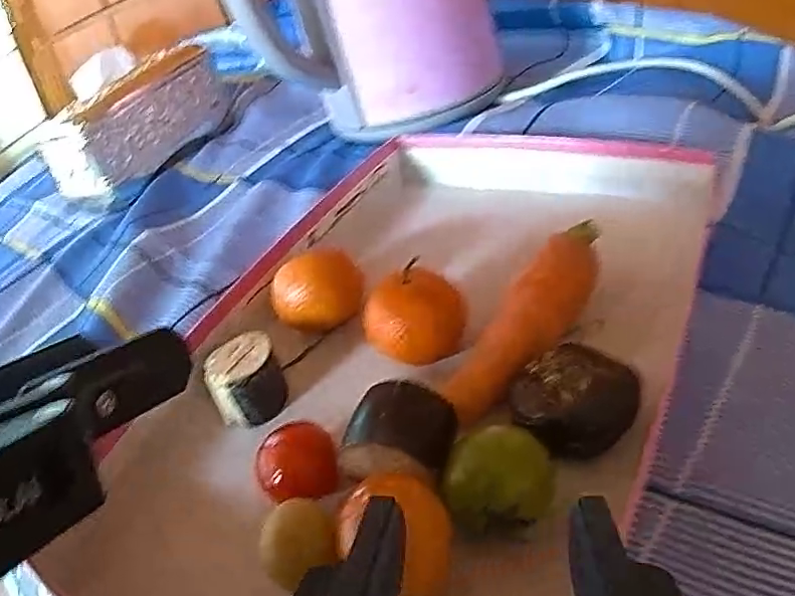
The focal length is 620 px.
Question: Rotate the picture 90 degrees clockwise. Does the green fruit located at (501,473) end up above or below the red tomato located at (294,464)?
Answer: below

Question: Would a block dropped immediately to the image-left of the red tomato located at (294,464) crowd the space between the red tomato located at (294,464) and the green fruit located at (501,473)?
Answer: no

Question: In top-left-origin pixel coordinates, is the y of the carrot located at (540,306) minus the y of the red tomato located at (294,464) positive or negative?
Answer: negative

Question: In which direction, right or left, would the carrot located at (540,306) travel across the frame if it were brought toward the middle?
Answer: left

